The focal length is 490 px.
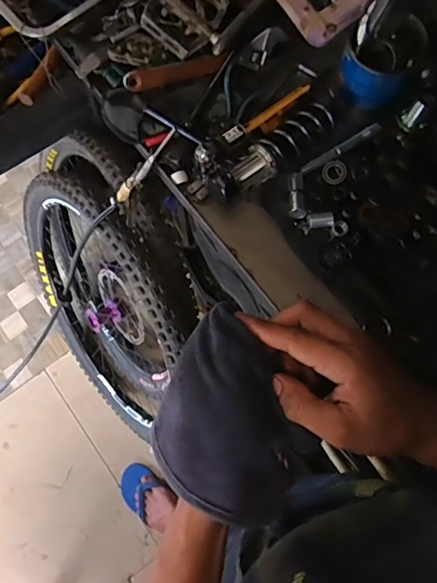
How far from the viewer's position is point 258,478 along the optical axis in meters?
0.375

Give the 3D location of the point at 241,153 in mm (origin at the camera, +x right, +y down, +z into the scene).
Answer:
(32, -196, 682)

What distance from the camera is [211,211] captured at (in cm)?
67.6

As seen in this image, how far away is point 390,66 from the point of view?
0.636 m

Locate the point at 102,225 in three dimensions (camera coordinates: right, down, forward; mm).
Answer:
(-212, -122, 891)

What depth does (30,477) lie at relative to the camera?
1.414m

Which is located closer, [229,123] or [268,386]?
[268,386]

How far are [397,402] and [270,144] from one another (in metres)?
0.390

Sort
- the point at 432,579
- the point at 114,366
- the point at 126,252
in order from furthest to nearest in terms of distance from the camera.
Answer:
the point at 114,366, the point at 126,252, the point at 432,579

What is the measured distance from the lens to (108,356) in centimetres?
137.1

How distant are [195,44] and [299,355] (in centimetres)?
49.1

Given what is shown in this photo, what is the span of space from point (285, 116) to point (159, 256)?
1.150 ft

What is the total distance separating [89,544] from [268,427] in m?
1.237

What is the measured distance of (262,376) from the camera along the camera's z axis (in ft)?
1.213

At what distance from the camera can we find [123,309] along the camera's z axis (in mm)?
1172

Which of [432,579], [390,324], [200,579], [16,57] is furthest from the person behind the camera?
[16,57]

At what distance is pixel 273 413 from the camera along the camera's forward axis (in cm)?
37.4

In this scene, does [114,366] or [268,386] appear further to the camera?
[114,366]

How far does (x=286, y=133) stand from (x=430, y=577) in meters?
0.501

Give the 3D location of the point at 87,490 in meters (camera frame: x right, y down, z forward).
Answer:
(-0.370, 0.553, 1.414)

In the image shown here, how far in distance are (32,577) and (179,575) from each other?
1222mm

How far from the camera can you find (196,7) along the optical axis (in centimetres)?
64.0

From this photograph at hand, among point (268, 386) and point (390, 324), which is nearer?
point (268, 386)
